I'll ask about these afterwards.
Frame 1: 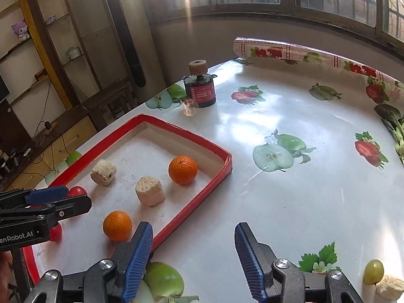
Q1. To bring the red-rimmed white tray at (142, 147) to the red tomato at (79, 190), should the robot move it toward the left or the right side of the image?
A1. Left

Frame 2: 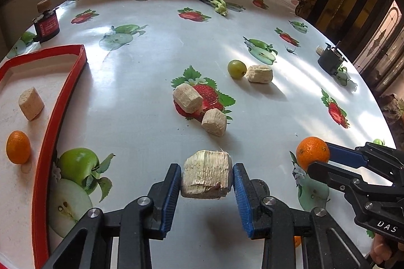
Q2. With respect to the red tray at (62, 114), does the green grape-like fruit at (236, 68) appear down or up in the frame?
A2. Up

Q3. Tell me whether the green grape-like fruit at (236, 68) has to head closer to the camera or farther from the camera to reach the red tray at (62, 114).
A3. Closer

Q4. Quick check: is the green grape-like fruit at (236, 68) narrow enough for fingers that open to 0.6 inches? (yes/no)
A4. No

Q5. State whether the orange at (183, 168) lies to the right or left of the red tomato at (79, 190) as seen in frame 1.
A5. Right

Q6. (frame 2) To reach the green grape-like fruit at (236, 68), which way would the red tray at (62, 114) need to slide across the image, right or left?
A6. Right

